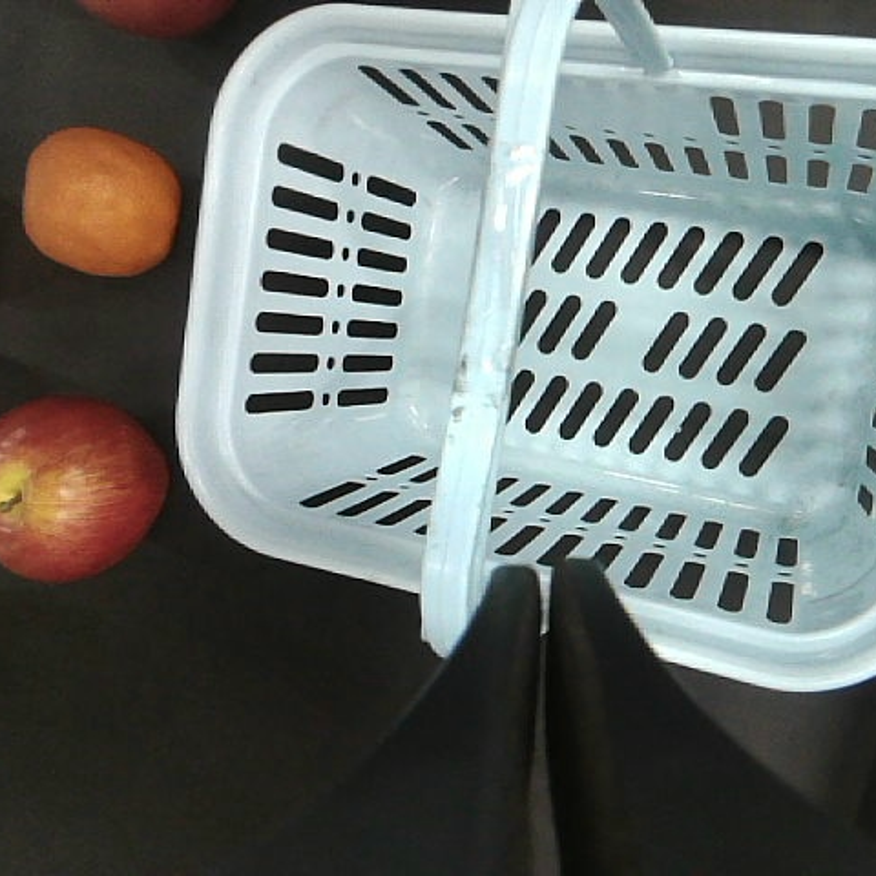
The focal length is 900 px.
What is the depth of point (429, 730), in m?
0.078
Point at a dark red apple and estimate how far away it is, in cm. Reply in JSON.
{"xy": [73, 473], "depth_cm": 44.2}
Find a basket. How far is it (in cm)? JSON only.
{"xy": [668, 327], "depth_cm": 42.6}
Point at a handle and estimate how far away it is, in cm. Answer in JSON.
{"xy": [475, 482], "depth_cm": 19.8}
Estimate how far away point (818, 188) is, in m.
0.371
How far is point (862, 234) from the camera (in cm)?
38.8
